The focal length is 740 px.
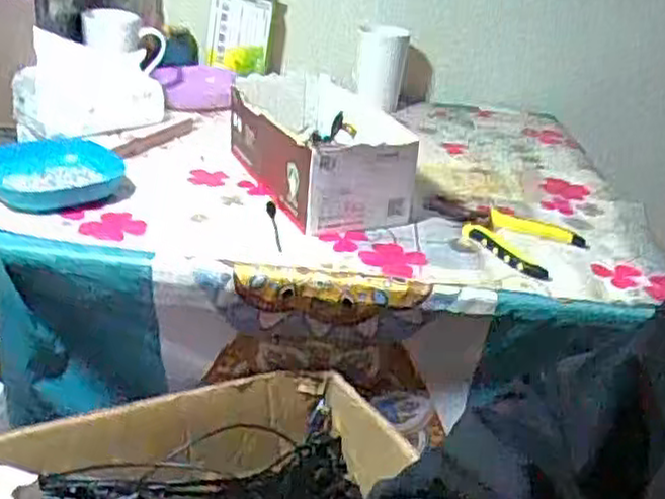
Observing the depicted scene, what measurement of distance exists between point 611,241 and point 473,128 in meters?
0.365

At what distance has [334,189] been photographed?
2.456 ft

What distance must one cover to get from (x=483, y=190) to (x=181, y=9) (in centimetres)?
58.6

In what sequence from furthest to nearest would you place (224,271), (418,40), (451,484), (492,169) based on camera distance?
(418,40) → (492,169) → (224,271) → (451,484)

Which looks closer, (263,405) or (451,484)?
(451,484)

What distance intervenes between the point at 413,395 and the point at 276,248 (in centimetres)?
22.1

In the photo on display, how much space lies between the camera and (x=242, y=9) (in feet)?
3.499

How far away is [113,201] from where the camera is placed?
77.4 cm

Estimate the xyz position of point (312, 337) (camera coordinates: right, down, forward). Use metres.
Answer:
(-0.020, 0.088, 0.747)

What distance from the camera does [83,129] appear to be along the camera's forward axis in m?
0.867

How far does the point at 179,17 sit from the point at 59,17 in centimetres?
28.7

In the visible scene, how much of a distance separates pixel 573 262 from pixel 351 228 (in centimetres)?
23.1

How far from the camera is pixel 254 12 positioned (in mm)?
1079

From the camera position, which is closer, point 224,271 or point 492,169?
point 224,271

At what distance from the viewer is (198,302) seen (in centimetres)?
70.8

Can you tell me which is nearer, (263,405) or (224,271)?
(224,271)

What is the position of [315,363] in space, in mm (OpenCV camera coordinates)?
(-18, 119, 774)

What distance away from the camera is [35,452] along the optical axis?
2.294ft

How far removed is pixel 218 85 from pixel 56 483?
63.7 centimetres

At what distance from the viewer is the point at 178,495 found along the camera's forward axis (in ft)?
2.201

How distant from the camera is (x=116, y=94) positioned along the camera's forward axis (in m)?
0.884

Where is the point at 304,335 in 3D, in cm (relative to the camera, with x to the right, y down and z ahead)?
(-2.8, 8.6, 74.4)

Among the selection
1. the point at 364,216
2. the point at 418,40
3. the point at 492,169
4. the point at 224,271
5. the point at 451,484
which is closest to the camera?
the point at 451,484
